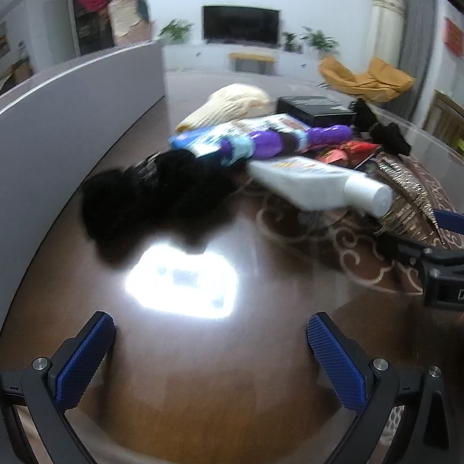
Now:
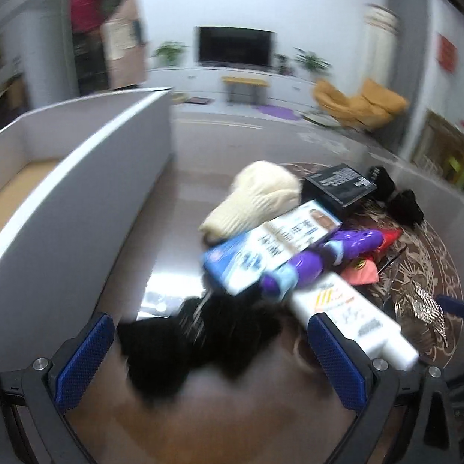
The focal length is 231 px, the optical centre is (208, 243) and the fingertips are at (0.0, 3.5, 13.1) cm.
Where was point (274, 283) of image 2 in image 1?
[228, 143]
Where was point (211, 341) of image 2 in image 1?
[163, 182]
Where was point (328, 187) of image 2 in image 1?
[300, 105]
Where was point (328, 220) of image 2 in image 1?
[297, 126]
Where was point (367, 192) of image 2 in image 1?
[343, 113]
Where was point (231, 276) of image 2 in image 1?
[193, 147]
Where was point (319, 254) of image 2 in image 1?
[280, 135]
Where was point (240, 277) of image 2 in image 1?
[201, 149]
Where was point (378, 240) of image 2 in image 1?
[346, 134]
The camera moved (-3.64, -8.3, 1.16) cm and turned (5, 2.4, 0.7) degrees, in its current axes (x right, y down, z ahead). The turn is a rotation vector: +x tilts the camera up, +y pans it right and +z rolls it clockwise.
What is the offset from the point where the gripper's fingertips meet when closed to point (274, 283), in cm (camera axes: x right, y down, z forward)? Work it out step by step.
In image 1: (228, 143)
Lens distortion: small
Without the rotation = (228, 143) rotated by (-5, -2.4, -0.7) degrees = (217, 166)
Disparity in y = 166 - 283 = -117 px
Pixels from centre = 166 - 243 = -77 px
Depth = (focal length * move down - pixels from centre * move ahead) / disparity = (231 * (-8.3) - (-77) * 1.16) / (-117) = (-1917.3 - (-89.32)) / (-117) = -1827.98 / (-117) = 15.6 cm
Right of the camera ≈ 4.6 cm
Down from the camera ≈ 2.8 cm
Offset = (right, down, depth) - fingertips = (4.6, 2.8, 15.6) - (0.0, 3.5, 13.1) = (4.6, -0.7, 2.5) cm
Between the fingers? no
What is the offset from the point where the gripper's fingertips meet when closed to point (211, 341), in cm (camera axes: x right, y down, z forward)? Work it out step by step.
In image 1: (163, 182)
Lens distortion: small
Without the rotation = (163, 182) rotated by (-5, -2.4, -0.7) degrees = (153, 203)
Disparity in y = 203 - 341 = -138 px
Pixels from centre = 203 - 243 = -40 px
Depth = (focal length * move down - pixels from centre * move ahead) / disparity = (231 * (-8.3) - (-40) * 1.16) / (-138) = (-1917.3 - (-46.4)) / (-138) = -1870.9 / (-138) = 13.6 cm
Right of the camera ≈ 0.1 cm
Down from the camera ≈ 6.1 cm
Offset = (right, down, depth) - fingertips = (0.1, 6.1, 13.6) - (0.0, 3.5, 13.1) = (0.1, 2.6, 0.5) cm
Between the fingers? no
